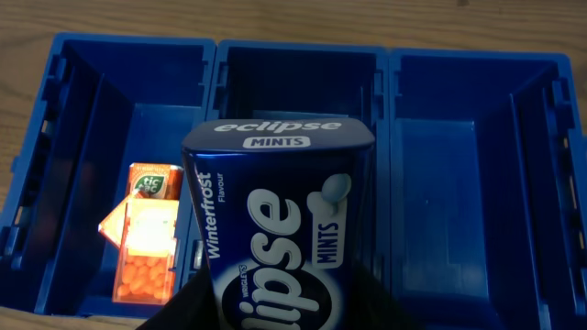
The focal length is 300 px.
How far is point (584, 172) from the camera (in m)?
0.149
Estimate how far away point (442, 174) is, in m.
0.233
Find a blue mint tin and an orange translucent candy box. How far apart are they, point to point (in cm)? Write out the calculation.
Blue mint tin: pixel (279, 228), depth ≈ 6.1 cm
Orange translucent candy box: pixel (146, 247), depth ≈ 18.5 cm
Difference across the image ≈ 9.5 cm
Depth difference = 18.5 − 6.1 = 12.4 cm
Total distance = √(difference across the image² + depth difference²) = √(9.5² + 12.4²) = 15.6 cm
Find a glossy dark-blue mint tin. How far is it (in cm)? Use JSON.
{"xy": [274, 247], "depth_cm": 6.2}
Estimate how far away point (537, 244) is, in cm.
17.3
